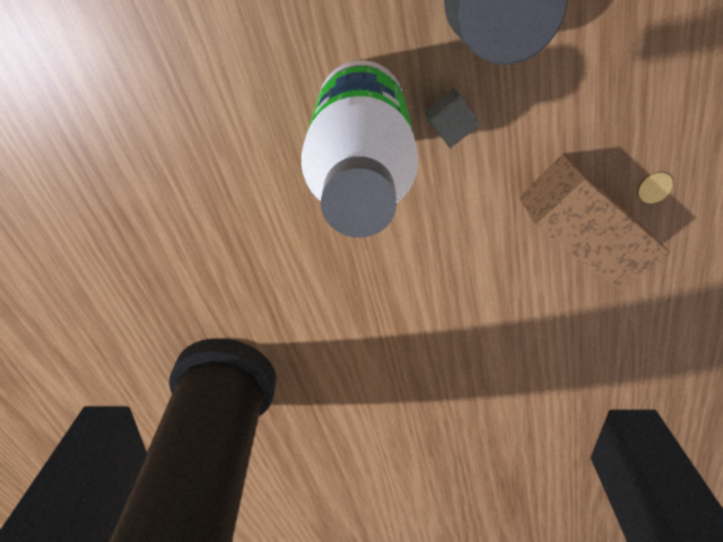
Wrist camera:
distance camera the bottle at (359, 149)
0.202 m

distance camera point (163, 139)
0.324 m

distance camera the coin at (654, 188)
0.339 m

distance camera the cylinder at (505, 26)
0.235 m

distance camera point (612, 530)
0.580 m

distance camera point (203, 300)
0.398 m

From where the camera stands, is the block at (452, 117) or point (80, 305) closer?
the block at (452, 117)

